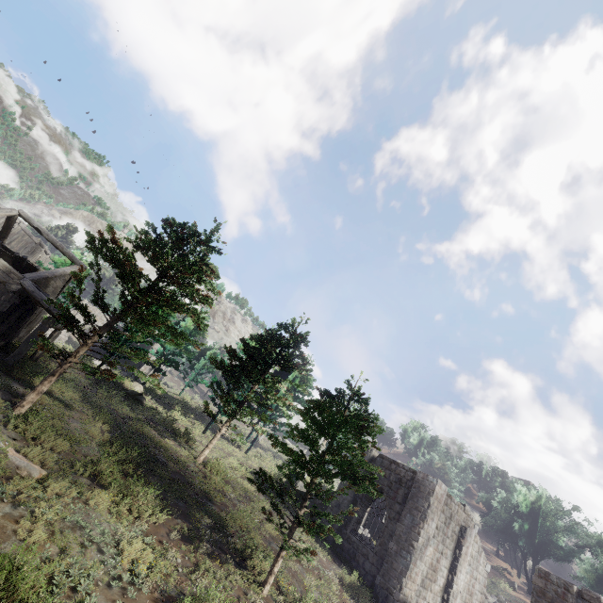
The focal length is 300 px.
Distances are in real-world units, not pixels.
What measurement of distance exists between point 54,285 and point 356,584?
24.1 meters

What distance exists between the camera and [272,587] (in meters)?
10.4

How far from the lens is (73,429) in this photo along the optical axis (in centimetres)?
1262

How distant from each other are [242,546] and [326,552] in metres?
6.84

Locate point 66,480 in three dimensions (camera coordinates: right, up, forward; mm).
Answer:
(-6804, -5195, 8727)

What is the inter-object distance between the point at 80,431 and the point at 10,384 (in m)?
3.49

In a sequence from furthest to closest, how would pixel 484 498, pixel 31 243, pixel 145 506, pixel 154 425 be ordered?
pixel 484 498 → pixel 31 243 → pixel 154 425 → pixel 145 506

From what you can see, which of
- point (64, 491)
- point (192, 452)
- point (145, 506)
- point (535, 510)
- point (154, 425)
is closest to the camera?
point (64, 491)

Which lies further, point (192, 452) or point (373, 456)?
point (373, 456)

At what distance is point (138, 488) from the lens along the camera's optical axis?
996 cm

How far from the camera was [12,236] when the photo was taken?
28.6 metres

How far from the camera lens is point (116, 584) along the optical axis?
6926 mm

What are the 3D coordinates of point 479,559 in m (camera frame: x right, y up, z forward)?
(12.10, -17.56, 20.55)

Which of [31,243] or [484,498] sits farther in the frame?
[484,498]

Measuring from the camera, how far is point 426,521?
1625 centimetres

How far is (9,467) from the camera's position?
26.8ft

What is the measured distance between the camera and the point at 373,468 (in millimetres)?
10281

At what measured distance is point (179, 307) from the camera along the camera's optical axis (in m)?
12.1

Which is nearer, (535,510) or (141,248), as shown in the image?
(141,248)

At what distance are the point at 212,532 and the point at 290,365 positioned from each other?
10391 mm

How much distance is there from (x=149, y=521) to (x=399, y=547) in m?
13.4

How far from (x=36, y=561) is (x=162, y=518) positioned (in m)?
4.42

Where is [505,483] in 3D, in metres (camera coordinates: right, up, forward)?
(52.81, -47.20, 78.06)
